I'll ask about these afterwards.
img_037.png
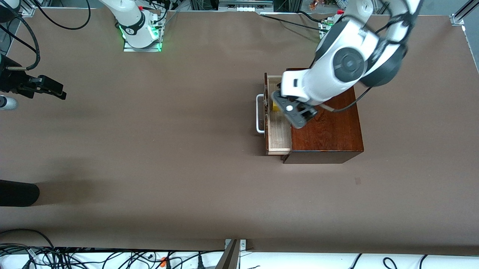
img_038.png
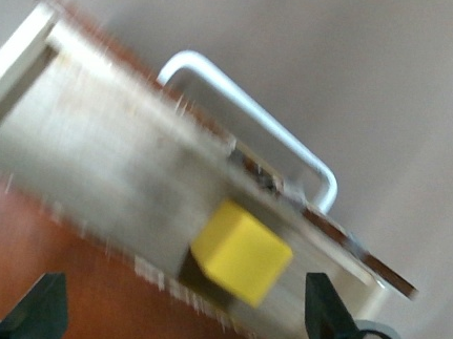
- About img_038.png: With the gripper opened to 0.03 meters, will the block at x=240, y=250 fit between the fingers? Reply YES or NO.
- NO
